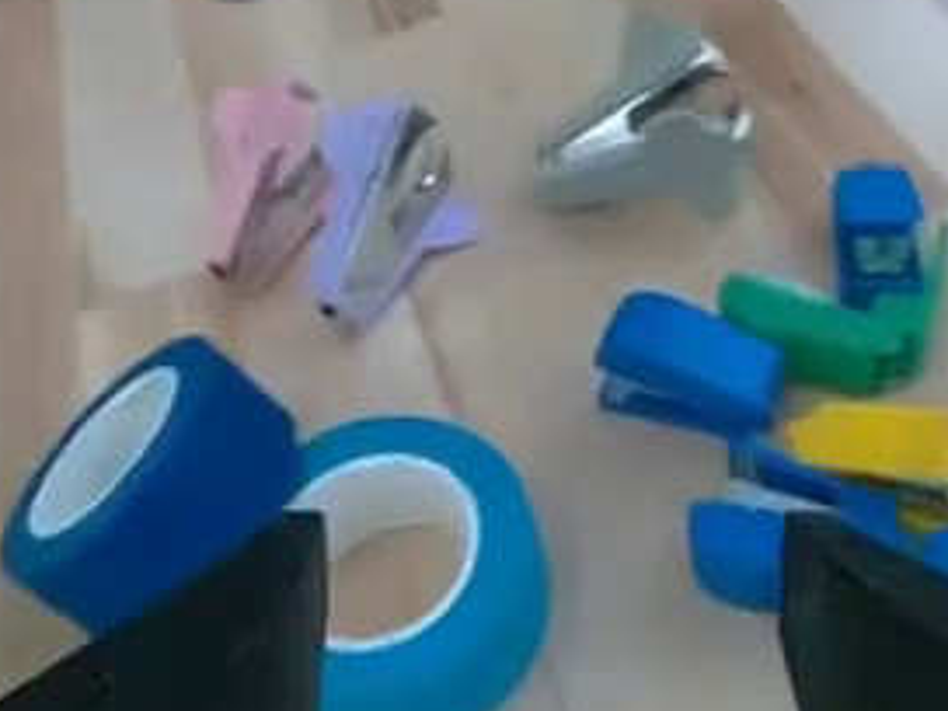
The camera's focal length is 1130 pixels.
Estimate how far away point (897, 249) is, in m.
0.239
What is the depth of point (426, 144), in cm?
28.6
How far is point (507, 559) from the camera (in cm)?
20.7
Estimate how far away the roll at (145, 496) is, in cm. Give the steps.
Real size: about 5.6 cm
Edge pixels: (44, 598), (256, 386)
Size in pixels = sqrt((256 - 44)^2 + (598 - 386)^2) = 300 px
Distance = focal length * real size / size in pixels = 1130 * 5.6 / 300 = 21.1 cm
